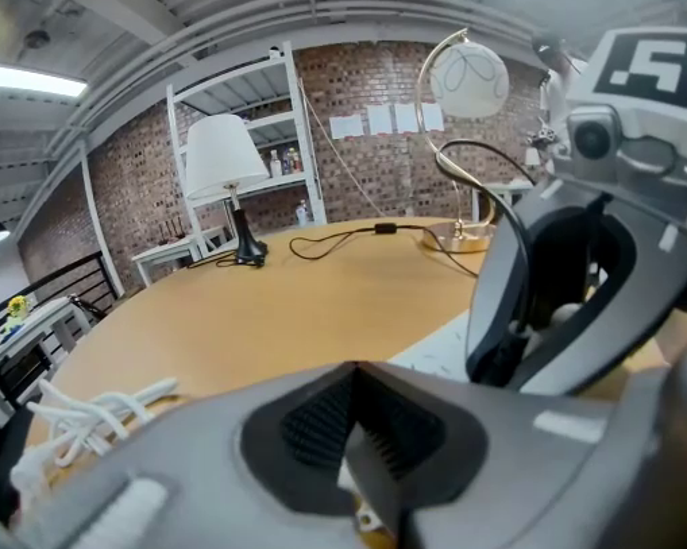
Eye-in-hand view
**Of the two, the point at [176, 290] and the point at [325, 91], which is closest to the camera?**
point at [176, 290]

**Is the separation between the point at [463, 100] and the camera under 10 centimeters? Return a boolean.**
false

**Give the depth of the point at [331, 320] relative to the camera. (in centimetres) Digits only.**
21.3

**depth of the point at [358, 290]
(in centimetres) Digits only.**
26.3

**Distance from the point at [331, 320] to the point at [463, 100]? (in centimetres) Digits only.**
37.7

